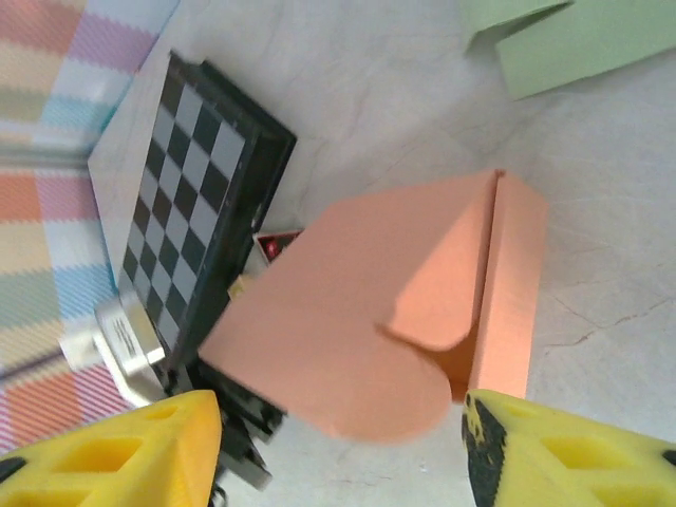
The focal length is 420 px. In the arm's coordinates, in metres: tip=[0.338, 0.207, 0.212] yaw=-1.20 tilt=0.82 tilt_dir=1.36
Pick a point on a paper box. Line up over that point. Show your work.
Paper box: at (397, 305)
Spot straight below the gripper: (538, 314)
Error right in the picture ≈ -0.024 m
Error up in the picture ≈ 0.014 m
Picture right, in the arm's axes = (cos(yaw), sin(yaw)) = (cos(-1.20), sin(-1.20)) = (0.362, -0.932)
Picture up, in the arm's axes = (-sin(yaw), cos(yaw)) = (0.932, 0.362)
Move = error right × picture right + error up × picture up = -0.024 × (0.362, -0.932) + 0.014 × (0.932, 0.362) = (0.004, 0.027) m
New position = tip + move = (0.338, 0.207) + (0.004, 0.027) = (0.342, 0.234) m
Length of the move = √(0.004² + 0.027²) = 0.027 m
Already lined up (within 0.02 m)? 0.027 ≥ 0.02, so no
